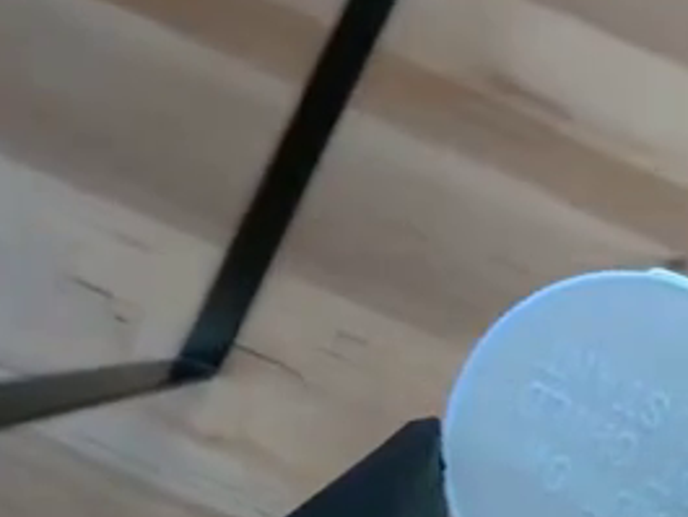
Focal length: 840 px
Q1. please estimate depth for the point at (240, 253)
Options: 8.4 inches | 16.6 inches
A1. 8.4 inches

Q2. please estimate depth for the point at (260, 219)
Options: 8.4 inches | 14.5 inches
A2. 8.4 inches

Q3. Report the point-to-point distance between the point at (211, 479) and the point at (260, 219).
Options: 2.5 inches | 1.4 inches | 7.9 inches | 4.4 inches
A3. 2.5 inches

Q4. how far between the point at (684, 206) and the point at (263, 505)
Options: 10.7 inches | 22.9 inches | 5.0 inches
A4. 5.0 inches

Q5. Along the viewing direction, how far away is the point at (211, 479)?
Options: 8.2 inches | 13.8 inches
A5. 8.2 inches

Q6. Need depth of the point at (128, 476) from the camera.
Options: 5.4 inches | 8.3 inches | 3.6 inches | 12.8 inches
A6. 8.3 inches

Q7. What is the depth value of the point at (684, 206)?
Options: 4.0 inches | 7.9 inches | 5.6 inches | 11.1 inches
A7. 7.9 inches

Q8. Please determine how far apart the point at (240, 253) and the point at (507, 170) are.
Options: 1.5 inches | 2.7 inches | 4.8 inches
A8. 2.7 inches

